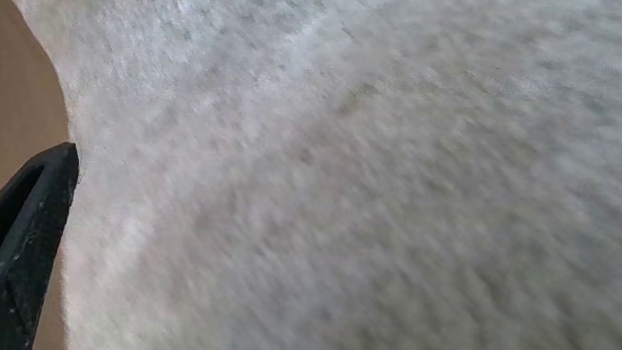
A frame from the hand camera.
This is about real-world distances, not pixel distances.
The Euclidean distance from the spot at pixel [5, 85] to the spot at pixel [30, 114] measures 0.037 m.
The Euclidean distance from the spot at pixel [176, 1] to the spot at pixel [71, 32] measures 0.093 m.
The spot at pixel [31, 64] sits 0.350 m from the camera.
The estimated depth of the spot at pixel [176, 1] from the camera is 0.230 m.
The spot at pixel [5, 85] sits 0.389 m from the camera.
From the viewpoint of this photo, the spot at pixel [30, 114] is 0.380 m away.
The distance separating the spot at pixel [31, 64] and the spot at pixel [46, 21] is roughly 0.073 m.
